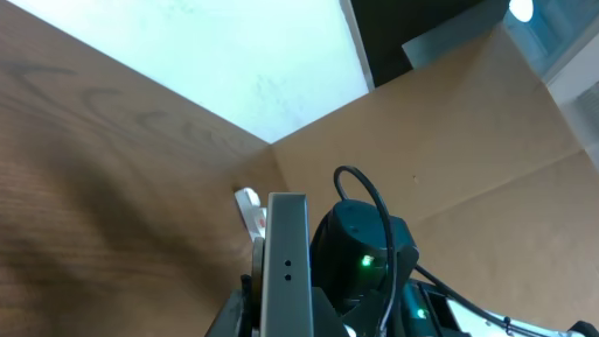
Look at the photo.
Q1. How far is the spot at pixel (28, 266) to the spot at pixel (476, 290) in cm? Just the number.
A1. 99.5

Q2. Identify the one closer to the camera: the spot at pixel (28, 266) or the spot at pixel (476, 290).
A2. spot at pixel (28, 266)

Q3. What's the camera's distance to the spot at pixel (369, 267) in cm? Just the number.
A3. 26.2

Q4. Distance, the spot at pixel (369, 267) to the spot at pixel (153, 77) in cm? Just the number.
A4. 57.0

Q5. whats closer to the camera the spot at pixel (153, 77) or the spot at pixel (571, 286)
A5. spot at pixel (153, 77)

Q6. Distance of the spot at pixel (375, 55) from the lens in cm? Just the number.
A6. 99.1

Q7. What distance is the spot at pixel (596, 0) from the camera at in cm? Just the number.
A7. 260.8

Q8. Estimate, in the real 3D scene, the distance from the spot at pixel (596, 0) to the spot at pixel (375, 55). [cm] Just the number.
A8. 256.7

